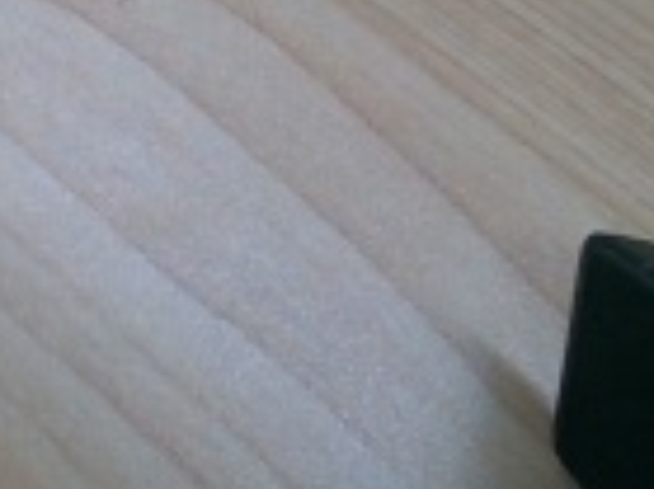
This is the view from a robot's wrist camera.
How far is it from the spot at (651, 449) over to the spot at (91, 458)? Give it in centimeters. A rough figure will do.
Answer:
The straight-line distance between the spot at (651, 449) and the spot at (91, 458) is 5cm.
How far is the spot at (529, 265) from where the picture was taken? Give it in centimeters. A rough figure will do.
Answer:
In this image, the depth of the spot at (529, 265) is roughly 12cm.
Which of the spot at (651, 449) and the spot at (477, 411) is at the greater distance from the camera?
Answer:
In terms of distance to the camera, between the spot at (651, 449) and the spot at (477, 411) the larger belongs to the spot at (477, 411).
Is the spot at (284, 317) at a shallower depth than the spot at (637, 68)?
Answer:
yes
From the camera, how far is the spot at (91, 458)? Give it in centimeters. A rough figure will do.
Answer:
The spot at (91, 458) appears at a camera distance of 10cm.
